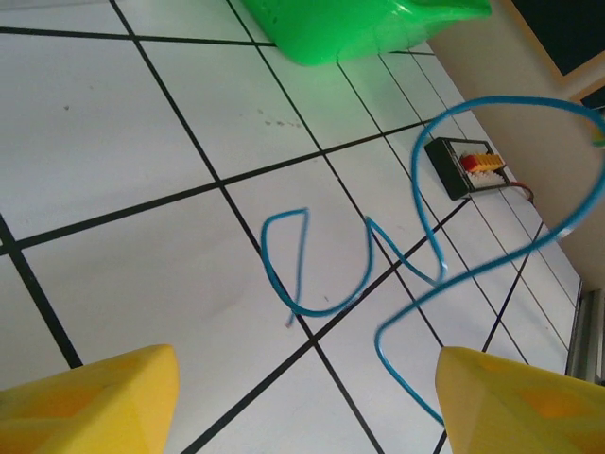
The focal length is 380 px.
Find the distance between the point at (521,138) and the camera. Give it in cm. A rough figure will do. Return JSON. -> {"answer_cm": 59}
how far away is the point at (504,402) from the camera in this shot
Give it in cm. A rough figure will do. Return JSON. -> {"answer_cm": 7}
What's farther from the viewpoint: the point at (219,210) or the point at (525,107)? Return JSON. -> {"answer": "point at (525,107)"}
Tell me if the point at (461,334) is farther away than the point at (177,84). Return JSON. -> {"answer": true}
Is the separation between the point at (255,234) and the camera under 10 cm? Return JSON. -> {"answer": false}
